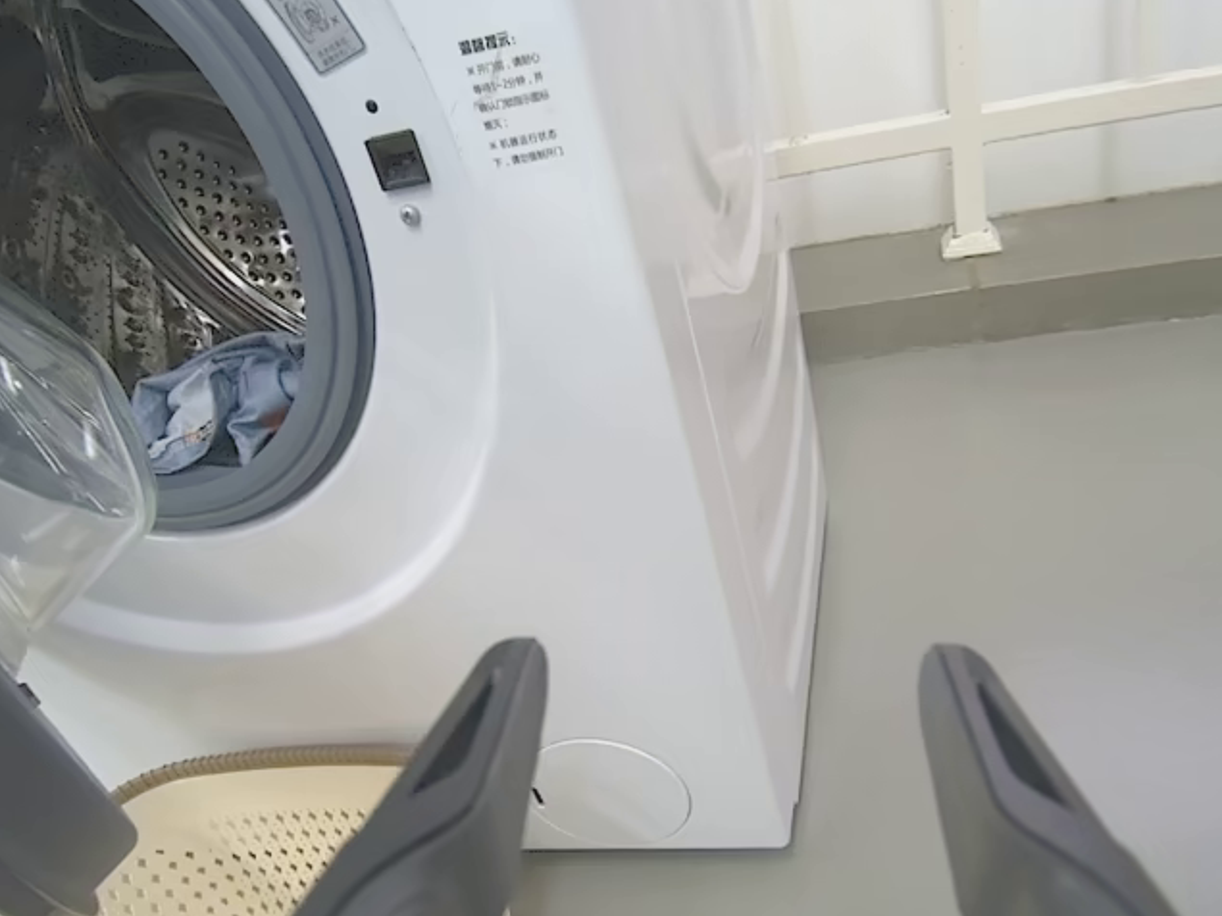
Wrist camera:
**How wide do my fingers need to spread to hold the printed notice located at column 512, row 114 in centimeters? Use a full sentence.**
Side to side, the width of the printed notice located at column 512, row 114 is about 3.9 cm.

